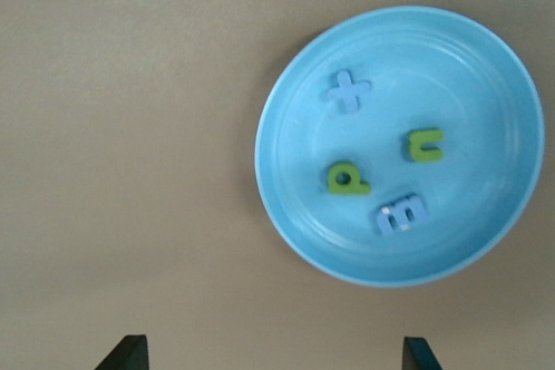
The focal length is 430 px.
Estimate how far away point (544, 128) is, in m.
0.320
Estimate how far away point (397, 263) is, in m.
0.341
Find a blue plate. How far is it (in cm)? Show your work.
Position in the image: (401, 132)
Opposite edges: (256, 146), (543, 146)
Size in the image = 543 - 256 = 287 px
Real size ~ 19.7 cm
Depth = focal length * real size / size in the image = 430 * 19.7 / 287 = 29.5 cm
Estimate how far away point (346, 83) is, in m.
0.298
